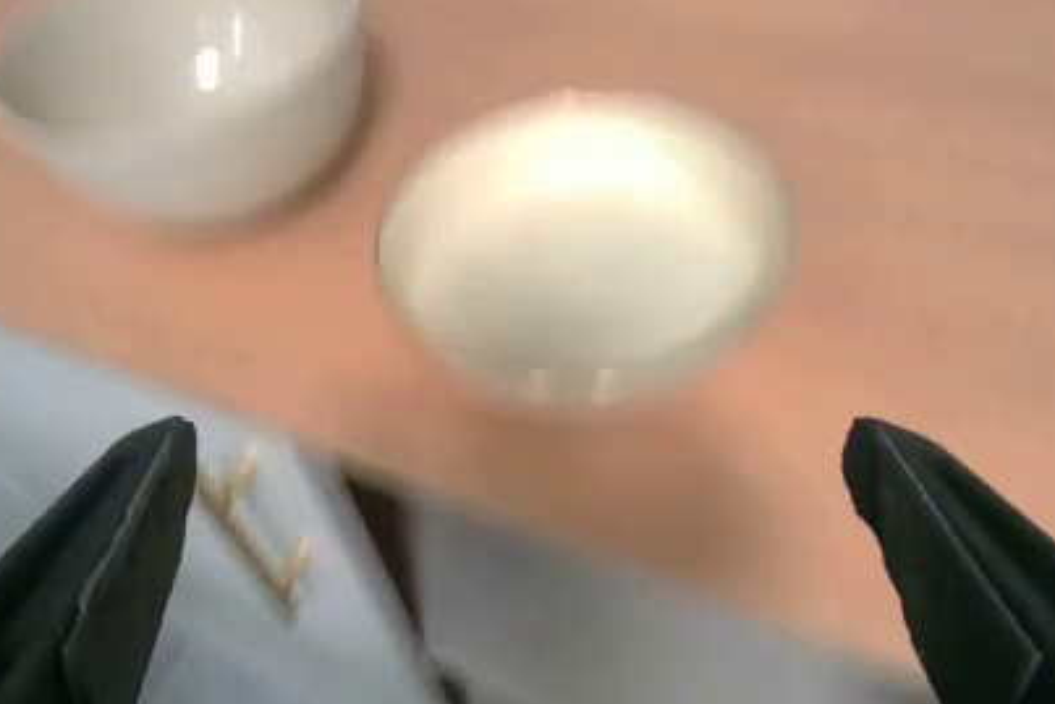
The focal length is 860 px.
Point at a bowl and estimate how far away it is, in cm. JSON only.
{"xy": [585, 231], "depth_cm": 29.6}
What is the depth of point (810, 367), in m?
0.257
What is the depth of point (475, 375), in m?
0.258
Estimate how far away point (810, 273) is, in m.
0.281
